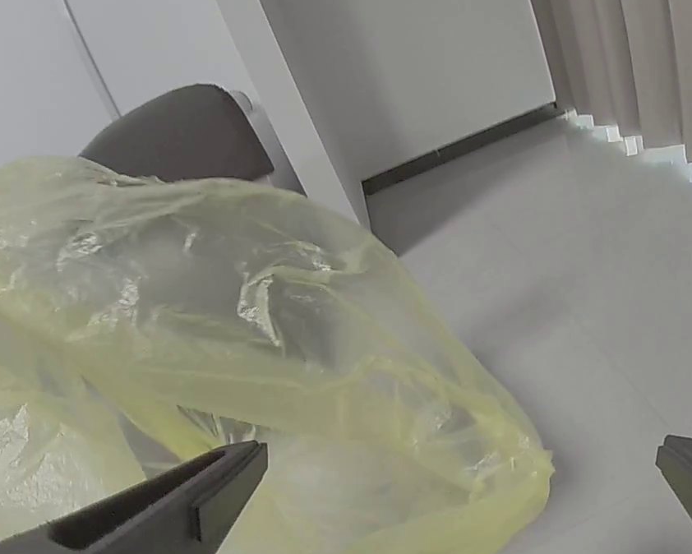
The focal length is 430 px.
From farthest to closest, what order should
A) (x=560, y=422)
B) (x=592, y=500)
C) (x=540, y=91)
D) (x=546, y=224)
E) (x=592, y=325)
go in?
(x=540, y=91) → (x=546, y=224) → (x=592, y=325) → (x=560, y=422) → (x=592, y=500)

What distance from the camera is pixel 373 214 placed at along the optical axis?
6.402ft

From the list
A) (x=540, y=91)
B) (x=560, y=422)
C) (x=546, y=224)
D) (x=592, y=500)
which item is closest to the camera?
(x=592, y=500)

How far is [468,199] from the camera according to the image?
5.437 ft

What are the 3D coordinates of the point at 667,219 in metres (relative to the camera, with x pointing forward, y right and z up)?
(1.003, 0.930, 0.156)

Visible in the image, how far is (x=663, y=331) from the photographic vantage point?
754mm

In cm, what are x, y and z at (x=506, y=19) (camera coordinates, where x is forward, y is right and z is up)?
(169.2, 71.0, 122.1)

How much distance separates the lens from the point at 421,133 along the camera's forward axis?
1979 millimetres

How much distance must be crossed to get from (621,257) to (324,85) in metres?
1.482

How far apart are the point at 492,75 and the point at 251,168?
5.212 feet

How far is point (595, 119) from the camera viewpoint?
1602 mm

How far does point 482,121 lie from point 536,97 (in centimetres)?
32.0

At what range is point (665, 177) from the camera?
1.152 m

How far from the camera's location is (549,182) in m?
1.482

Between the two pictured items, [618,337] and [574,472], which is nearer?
[574,472]

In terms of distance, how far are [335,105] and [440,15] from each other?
64.5 cm

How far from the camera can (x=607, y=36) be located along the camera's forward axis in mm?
1219

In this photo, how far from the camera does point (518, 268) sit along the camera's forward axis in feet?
3.868

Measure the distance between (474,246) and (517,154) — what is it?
0.737 m

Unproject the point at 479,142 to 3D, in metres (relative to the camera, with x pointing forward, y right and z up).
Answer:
(2.023, 0.663, 0.686)

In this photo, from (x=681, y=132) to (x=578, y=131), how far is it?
0.642 metres

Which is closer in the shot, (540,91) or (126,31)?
(126,31)

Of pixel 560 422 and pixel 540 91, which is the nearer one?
pixel 560 422
